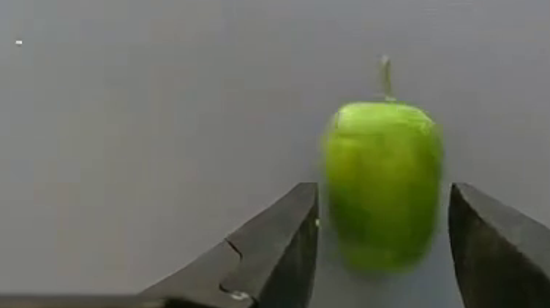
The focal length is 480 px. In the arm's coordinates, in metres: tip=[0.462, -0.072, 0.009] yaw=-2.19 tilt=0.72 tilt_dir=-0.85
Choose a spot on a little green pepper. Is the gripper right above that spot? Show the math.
Little green pepper: at (381, 180)
Spot straight below the gripper: (385, 205)
Gap right in the picture ≈ -0.001 m
Gap up in the picture ≈ 0.005 m
Picture right, in the arm's axes = (cos(yaw), sin(yaw)) = (cos(-2.19), sin(-2.19)) = (-0.580, -0.814)
Picture up, in the arm's axes = (-sin(yaw), cos(yaw)) = (0.814, -0.580)
Move = gap right · picture right + gap up · picture up = -0.001 · (-0.580, -0.814) + 0.005 · (0.814, -0.580) = (0.005, -0.002) m
Goal = tip + move = (0.462, -0.072) + (0.005, -0.002) = (0.467, -0.074) m
Distance to move = √(0.005² + (-0.002)²) = 0.005 m
Lined up (within 0.02 m)? 0.005 < 0.02, so yes
